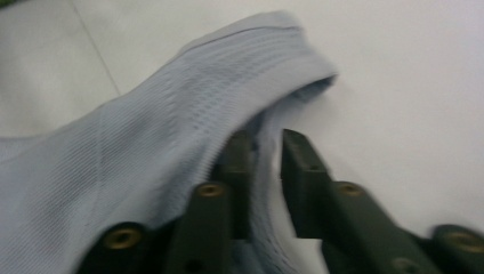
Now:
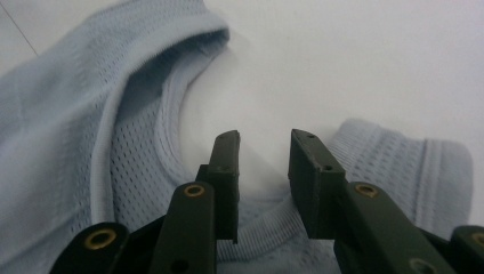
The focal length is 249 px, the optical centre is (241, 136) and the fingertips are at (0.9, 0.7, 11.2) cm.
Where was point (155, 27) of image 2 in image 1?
[263, 69]
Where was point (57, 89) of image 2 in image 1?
[143, 136]
